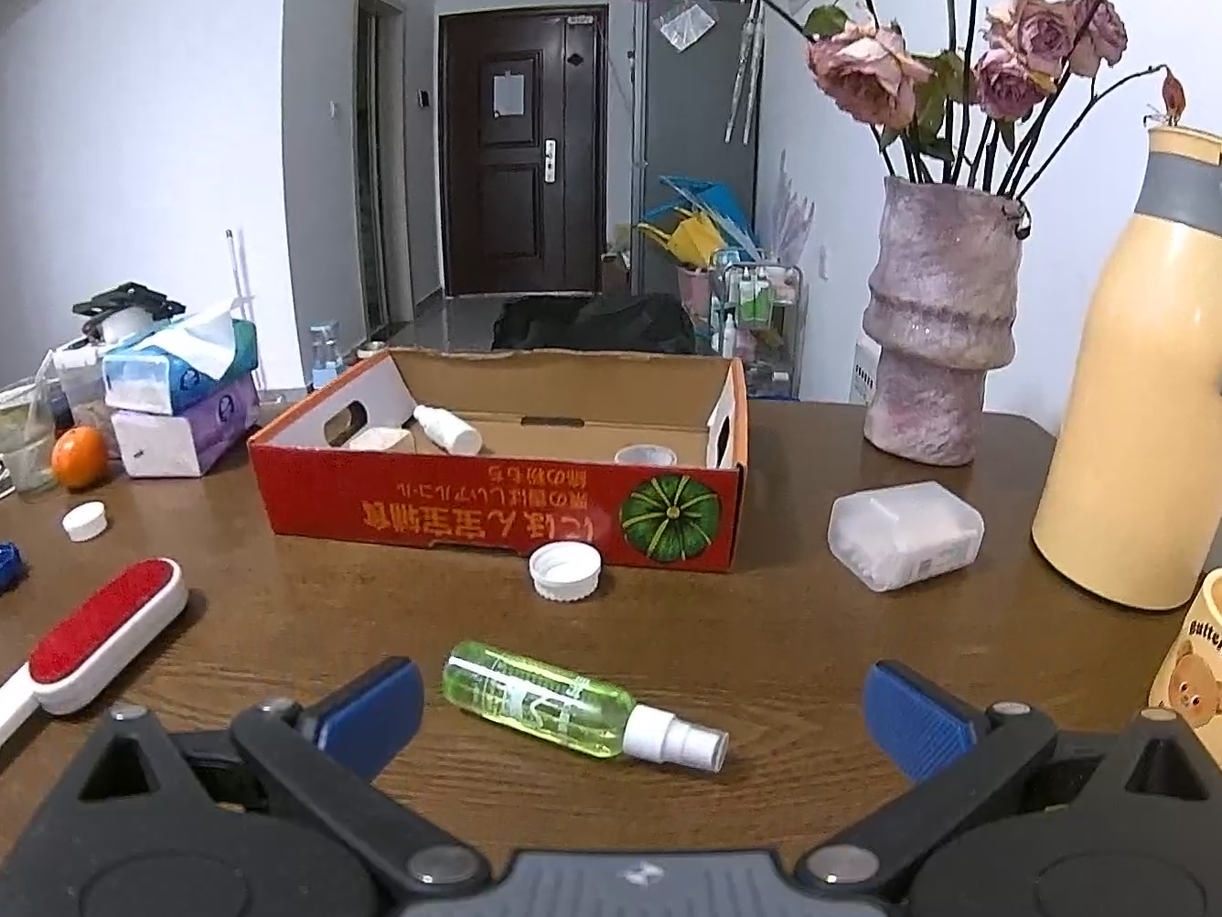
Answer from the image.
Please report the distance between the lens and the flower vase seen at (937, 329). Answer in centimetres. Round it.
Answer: The flower vase seen at (937, 329) sits about 51 centimetres away.
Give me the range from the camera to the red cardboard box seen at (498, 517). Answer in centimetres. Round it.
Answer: About 42 centimetres from the camera.
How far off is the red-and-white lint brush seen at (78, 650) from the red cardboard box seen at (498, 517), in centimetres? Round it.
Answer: Roughly 28 centimetres.
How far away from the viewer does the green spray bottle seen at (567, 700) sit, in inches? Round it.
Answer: 11 inches.
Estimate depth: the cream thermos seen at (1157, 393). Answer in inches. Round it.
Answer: About 13 inches from the camera.
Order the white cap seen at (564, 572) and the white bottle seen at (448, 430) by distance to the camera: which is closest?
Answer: Should be the white cap.
